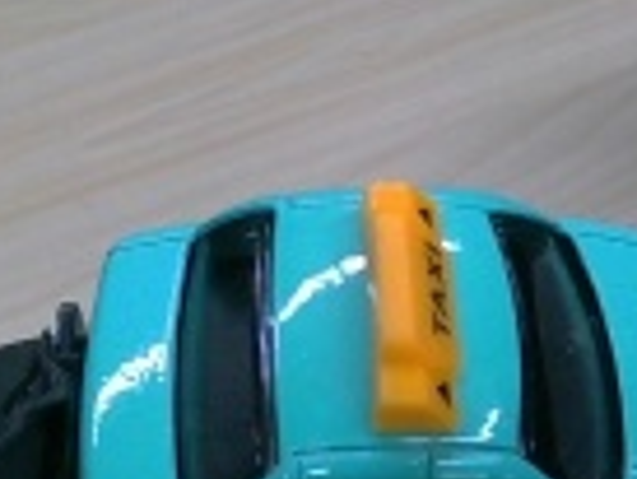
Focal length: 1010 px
Q: Quick one: depth of the spot at (137, 151), in centimeters?
A: Around 32.7 centimeters.
Q: Camera-to-spot at (179, 425) range, in centimeters?
A: Around 8.3 centimeters.
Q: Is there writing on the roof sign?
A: Yes, the roof sign has dark lettering on it.
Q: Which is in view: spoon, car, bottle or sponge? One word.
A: Car
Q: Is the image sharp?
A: No, the image is rather blurry and low in detail.
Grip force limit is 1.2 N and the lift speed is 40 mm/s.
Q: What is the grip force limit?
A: 1.2 N
Q: Which is farther from the spot the photo was taken from, the turquoise taxi at (420, 420) or the spot at (550, 165)?
A: The spot at (550, 165).
